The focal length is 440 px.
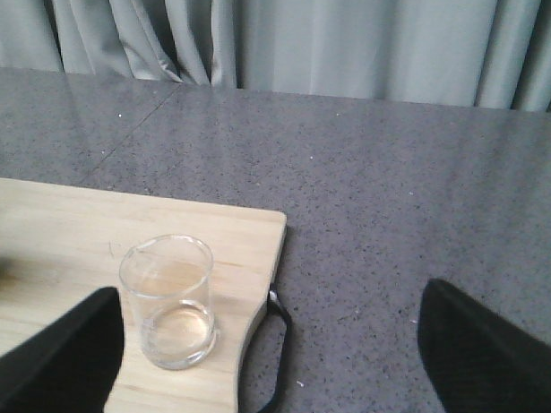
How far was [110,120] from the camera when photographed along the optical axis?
561 millimetres

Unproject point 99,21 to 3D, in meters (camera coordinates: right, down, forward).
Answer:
(-0.258, -0.273, 0.645)

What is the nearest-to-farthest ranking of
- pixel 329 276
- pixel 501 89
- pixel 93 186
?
pixel 329 276 → pixel 93 186 → pixel 501 89

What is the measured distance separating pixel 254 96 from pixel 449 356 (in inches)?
22.57

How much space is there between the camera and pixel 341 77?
24.82 inches

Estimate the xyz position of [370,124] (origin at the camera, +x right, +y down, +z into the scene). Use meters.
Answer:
(0.123, -0.107, 0.566)

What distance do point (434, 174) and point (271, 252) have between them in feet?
0.746

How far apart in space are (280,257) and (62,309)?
16.0cm

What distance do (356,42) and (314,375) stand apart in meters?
0.473

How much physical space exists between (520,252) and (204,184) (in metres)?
0.291

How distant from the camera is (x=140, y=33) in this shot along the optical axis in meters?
0.636

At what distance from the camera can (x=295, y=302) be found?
318 mm

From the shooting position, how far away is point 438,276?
34.1 centimetres

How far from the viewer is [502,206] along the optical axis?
41.9cm

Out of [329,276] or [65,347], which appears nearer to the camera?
[65,347]

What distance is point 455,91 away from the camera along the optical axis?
0.611 meters

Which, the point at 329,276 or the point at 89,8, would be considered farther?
the point at 89,8

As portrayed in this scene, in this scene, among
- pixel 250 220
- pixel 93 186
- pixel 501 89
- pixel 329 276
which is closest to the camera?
pixel 329 276

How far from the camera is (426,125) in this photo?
1.848 ft

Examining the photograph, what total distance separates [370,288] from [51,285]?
0.226 metres

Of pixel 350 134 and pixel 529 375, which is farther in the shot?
pixel 350 134

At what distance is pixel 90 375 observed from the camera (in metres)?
0.095

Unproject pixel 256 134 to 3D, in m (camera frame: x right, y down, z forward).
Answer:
(-0.023, -0.088, 0.537)
